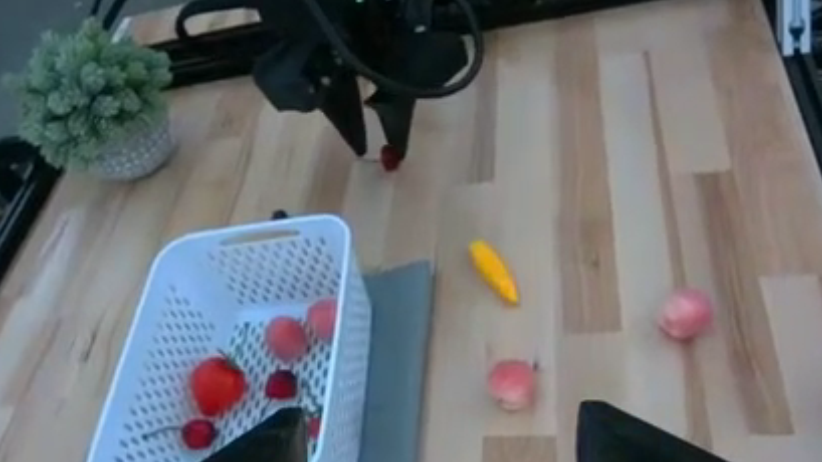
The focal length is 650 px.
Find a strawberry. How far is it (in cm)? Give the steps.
Position in the image: (218, 380)
Edges: (196, 404), (234, 365)
Span in pixels = sqrt((234 - 196)**2 + (404 - 365)**2) = 54 px
Actual span ~ 3.9 cm
Distance = focal length * actual span / span in pixels = 650 * 3.9 / 54 = 46.9 cm
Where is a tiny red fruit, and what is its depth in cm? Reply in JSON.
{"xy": [199, 430], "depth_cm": 45.1}
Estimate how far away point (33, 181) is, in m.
0.716
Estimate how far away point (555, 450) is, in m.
0.398
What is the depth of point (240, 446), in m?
0.088
